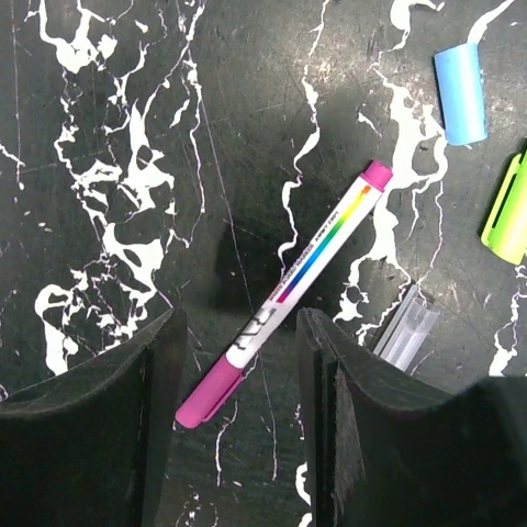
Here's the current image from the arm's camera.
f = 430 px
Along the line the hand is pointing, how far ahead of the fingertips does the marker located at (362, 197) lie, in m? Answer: 0.032 meters
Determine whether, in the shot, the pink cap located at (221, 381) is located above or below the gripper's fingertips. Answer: below
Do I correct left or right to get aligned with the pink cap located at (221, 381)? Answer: left
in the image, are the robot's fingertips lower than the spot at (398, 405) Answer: no
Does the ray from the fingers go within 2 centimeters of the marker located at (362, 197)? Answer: no
